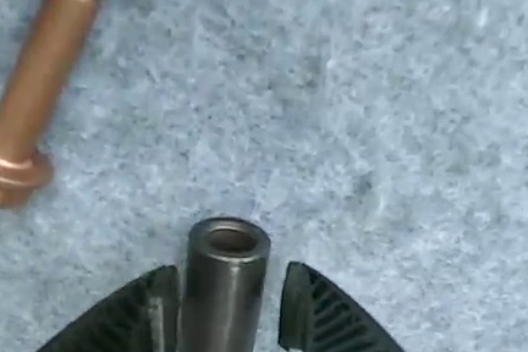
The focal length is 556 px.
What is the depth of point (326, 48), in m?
0.111
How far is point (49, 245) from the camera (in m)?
0.130
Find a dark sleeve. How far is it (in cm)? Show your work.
Location: (225, 326)
Edge pixels: (178, 292), (260, 306)
Size in pixels = √((260 - 178)² + (306 - 292)²) = 83 px
Actual size ≈ 1.8 cm
Depth = focal length · actual size / size in pixels = 556 · 1.8 / 83 = 12.1 cm
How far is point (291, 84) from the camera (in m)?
0.114
